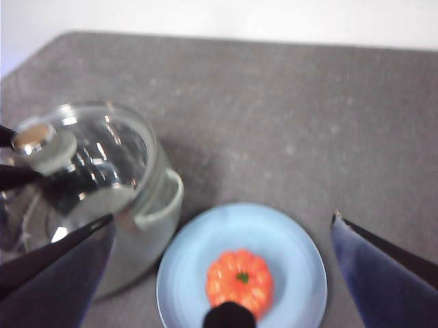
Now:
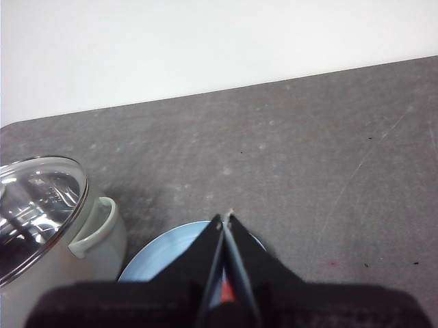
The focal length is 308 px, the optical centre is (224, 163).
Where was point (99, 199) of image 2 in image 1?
[166, 172]
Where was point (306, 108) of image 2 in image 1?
[394, 93]
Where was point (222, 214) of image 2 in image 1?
[278, 200]
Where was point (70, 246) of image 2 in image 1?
[136, 220]
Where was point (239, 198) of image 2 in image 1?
[299, 186]
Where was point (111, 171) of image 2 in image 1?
[170, 117]
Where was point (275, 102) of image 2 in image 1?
[359, 75]
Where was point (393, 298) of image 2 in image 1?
on the gripper
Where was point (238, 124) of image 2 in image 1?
[311, 94]
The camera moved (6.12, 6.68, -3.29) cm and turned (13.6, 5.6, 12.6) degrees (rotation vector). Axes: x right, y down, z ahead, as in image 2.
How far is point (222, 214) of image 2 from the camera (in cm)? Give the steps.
Same point in image 1: (278, 200)
Lens distortion: small
Without the rotation = (278, 200) rotated by (-13.6, -5.6, -12.6) degrees = (265, 266)
Disparity in y = 266 - 214 = 52 px
Pixels from centre = 266 - 163 = 103 px
Depth = (focal length * move down - pixels from centre * move ahead) / disparity = (308 * 6.68 - 103 * (-3.29)) / 52 = (2057.44 - (-338.87)) / 52 = 2396.31 / 52 = 46.1 cm
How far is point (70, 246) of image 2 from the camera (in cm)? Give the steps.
Same point in image 1: (136, 220)
Lens distortion: small
Without the rotation = (136, 220) rotated by (-13.6, -5.6, -12.6) degrees = (118, 328)
Disparity in y = 328 - 246 = 82 px
Pixels from centre = 328 - 163 = 165 px
Depth = (focal length * move down - pixels from centre * move ahead) / disparity = (308 * 6.68 - 165 * (-3.29)) / 82 = (2057.44 - (-542.85)) / 82 = 2600.29 / 82 = 31.7 cm
